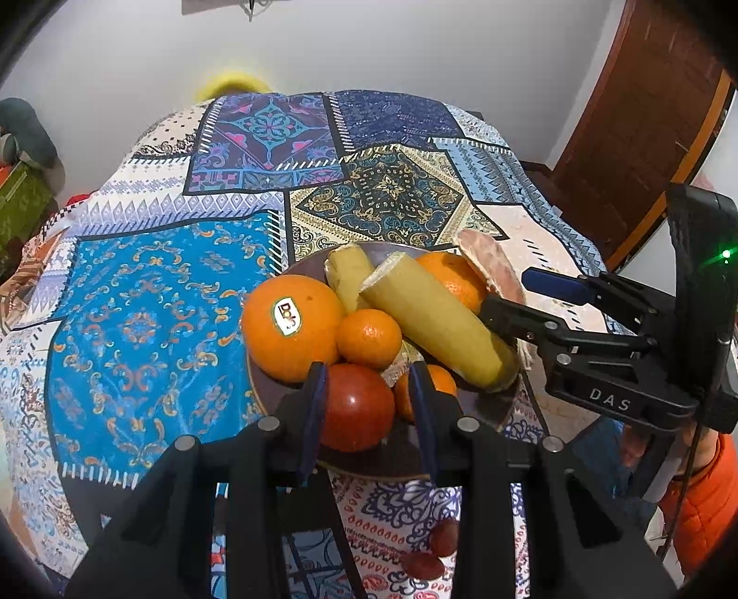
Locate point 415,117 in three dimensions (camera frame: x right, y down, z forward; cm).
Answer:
(7.6, -29.6, 39.6)

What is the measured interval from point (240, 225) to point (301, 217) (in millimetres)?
65

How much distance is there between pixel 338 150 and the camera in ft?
1.155

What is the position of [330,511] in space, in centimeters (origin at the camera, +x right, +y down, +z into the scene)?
(-2.3, 12.7, 13.6)

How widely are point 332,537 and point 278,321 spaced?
134 mm

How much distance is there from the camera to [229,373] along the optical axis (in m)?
0.168

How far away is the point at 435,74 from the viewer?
988mm

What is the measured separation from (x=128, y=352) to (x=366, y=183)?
0.291 metres

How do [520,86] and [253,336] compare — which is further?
[520,86]

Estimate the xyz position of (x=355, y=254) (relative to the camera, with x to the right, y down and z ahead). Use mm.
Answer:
(-10, -33, 212)

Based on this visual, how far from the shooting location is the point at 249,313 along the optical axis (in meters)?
0.147

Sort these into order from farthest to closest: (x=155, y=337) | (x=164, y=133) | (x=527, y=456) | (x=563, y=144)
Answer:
(x=563, y=144), (x=164, y=133), (x=155, y=337), (x=527, y=456)

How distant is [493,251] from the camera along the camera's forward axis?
0.190 metres

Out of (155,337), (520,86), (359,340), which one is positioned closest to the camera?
(359,340)

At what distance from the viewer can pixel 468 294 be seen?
0.186 m

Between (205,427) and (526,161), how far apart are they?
222.5cm

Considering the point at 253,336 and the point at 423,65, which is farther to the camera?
the point at 423,65

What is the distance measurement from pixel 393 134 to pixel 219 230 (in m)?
0.268

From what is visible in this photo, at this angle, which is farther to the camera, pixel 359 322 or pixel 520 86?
pixel 520 86

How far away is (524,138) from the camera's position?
4.772 ft

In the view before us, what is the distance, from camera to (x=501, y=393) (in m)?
0.174

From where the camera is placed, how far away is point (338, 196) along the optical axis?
305 mm

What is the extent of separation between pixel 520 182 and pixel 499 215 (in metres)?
0.126
